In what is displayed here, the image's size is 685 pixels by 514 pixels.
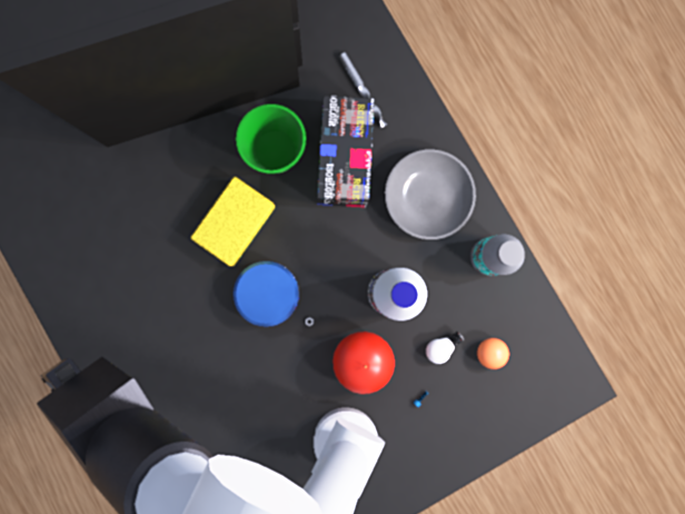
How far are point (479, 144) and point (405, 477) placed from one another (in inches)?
43.85

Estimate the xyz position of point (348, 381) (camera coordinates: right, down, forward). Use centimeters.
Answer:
(0.8, 15.6, 85.7)

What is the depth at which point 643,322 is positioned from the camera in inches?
71.28

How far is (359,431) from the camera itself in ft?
2.68

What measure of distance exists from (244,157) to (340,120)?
130 mm

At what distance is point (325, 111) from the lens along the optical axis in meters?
0.85

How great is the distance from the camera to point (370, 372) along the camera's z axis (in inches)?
33.41

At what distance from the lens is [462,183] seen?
916 mm

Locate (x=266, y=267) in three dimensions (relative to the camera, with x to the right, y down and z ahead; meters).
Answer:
(-0.100, 0.014, 0.886)

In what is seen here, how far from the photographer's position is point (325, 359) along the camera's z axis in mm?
919

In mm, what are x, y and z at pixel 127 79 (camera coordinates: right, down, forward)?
(-226, -186, 706)

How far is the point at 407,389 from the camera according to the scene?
0.92 m

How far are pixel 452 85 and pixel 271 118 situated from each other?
1.05m

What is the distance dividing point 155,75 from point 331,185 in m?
0.25

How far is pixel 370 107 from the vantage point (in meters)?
0.86

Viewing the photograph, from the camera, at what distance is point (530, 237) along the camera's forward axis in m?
1.81
